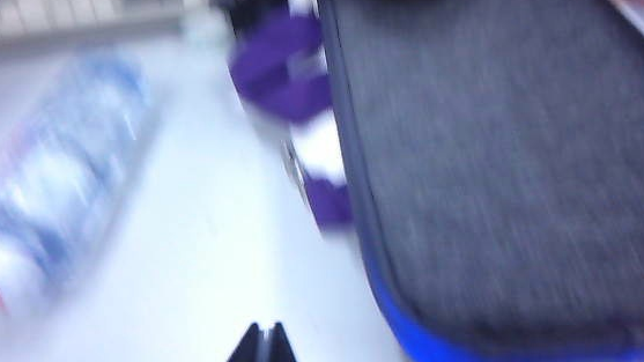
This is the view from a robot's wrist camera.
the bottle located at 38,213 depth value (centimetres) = 27
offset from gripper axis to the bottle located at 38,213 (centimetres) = left: 14 / down: 10
